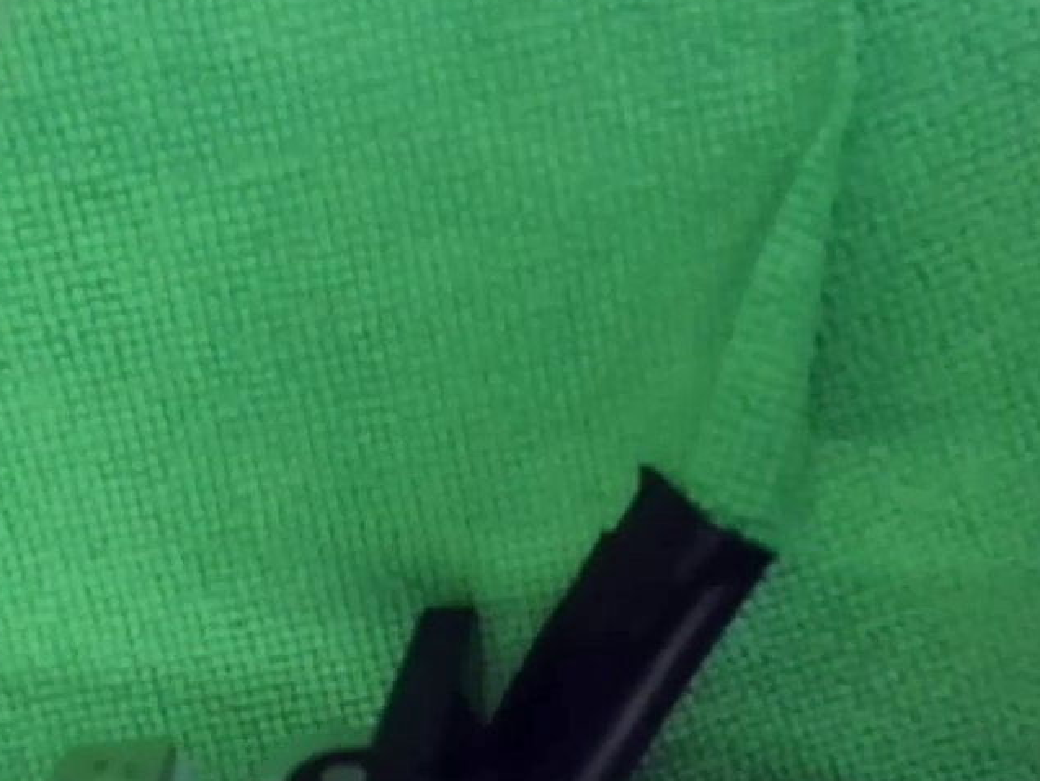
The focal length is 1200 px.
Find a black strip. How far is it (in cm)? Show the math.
Pixel: (627, 660)
Endpoints: (546, 623), (673, 707)
Apparent size = √((673 - 546)² + (707 - 623)²) = 152 px
Physical size ≈ 1.7 cm
Depth = focal length × physical size / apparent size = 1200 × 1.7 / 152 = 13.4 cm
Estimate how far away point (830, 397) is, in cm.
14.9
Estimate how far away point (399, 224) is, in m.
0.149
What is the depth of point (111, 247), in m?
0.146
